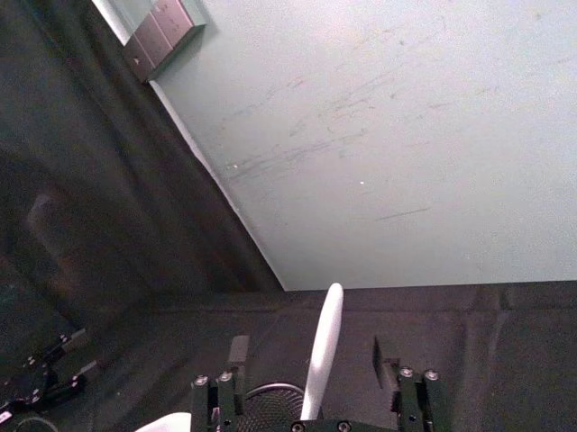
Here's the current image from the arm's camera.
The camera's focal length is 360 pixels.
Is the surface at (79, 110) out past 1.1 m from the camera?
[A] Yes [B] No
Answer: [B] No
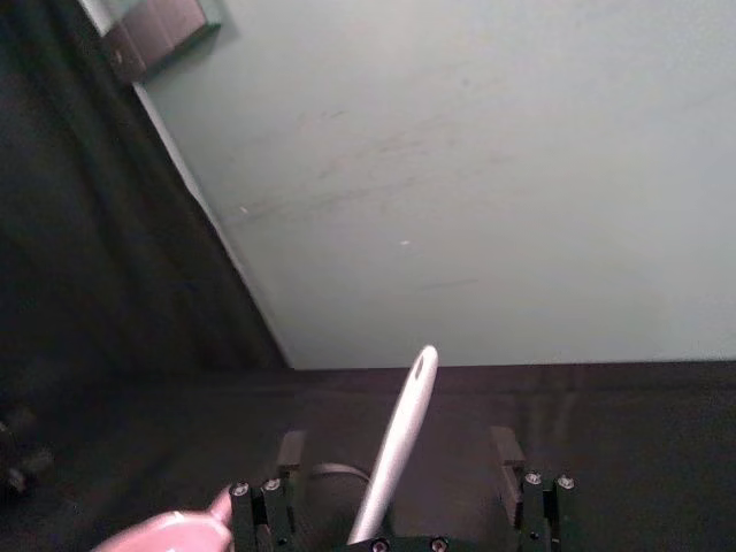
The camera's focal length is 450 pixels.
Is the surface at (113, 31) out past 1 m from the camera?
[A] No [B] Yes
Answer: [A] No
